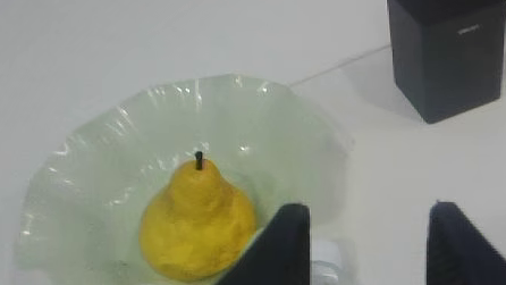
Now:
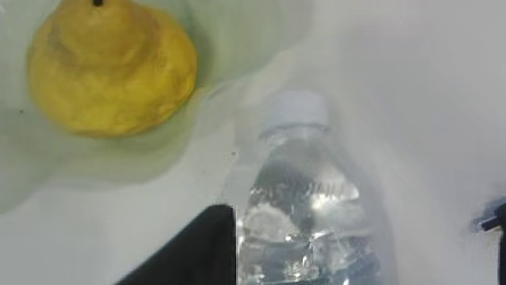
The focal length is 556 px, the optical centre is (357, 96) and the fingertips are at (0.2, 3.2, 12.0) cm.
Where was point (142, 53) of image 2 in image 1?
[219, 207]
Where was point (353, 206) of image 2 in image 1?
out of view
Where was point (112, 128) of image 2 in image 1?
[186, 265]
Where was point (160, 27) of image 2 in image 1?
[233, 193]
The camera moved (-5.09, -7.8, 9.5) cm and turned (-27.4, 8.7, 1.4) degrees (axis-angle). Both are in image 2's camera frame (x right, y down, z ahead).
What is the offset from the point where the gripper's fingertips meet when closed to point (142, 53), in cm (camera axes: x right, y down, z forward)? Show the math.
Same point in image 1: (219, 207)
Lens distortion: small
Without the rotation = (219, 207) rotated by (27.4, -8.7, -1.4) degrees = (119, -62)
Shift in y = -62 - 53 = -115 px
Pixels from centre = -62 - 96 = -158 px
Depth = (focal length * move down - pixels from centre * move ahead) / shift = (556 * (-7.8) - (-158) * 9.5) / (-115) = (-4336.8 - (-1501)) / (-115) = -2835.8 / (-115) = 24.7 cm
Right of the camera = (x - centre x) * depth / focal length = (142 - 357) * 24.7 / 556 = -9.6 cm
Down from the camera = (y - centre y) * depth / focal length = (53 - 96) * 24.7 / 556 = -1.9 cm
From the fingertips = (right, down, depth) - fingertips = (-9.6, -1.9, 24.7) - (0.2, 3.2, 12.0) = (-9.8, -5.1, 12.7) cm
Would the fingertips close on that exact spot? no
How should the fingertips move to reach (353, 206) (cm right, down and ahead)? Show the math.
Same point in image 1: out of view, so can't triangulate
Estimated depth ~ 24.2 cm
Right of the camera = (x - centre x) * depth / focal length = (353 - 357) * 24.2 / 556 = -0.2 cm
Down from the camera = (y - centre y) * depth / focal length = (206 - 96) * 24.2 / 556 = 4.8 cm
From the fingertips = (right, down, depth) - fingertips = (-0.2, 4.8, 24.2) - (0.2, 3.2, 12.0) = (-0.4, 1.6, 12.2) cm
Would the fingertips close on that exact spot? no
